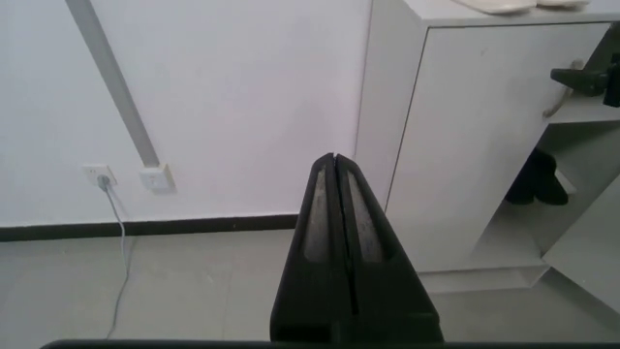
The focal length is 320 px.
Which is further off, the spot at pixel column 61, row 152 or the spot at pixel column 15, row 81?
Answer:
spot at pixel column 61, row 152
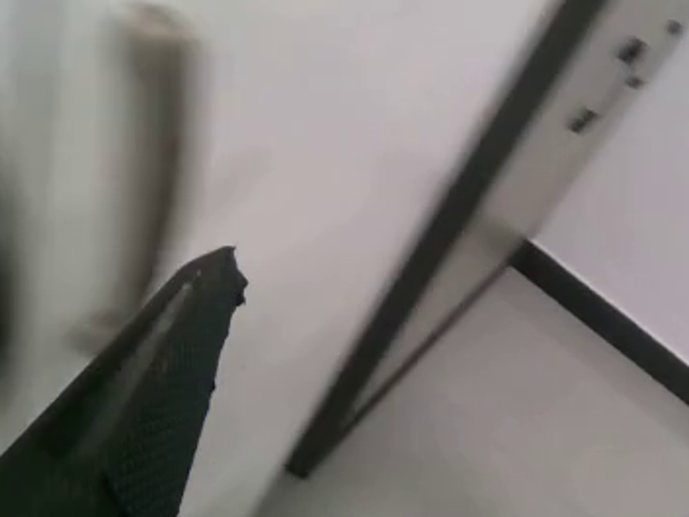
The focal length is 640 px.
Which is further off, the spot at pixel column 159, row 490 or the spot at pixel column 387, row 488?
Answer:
spot at pixel column 387, row 488
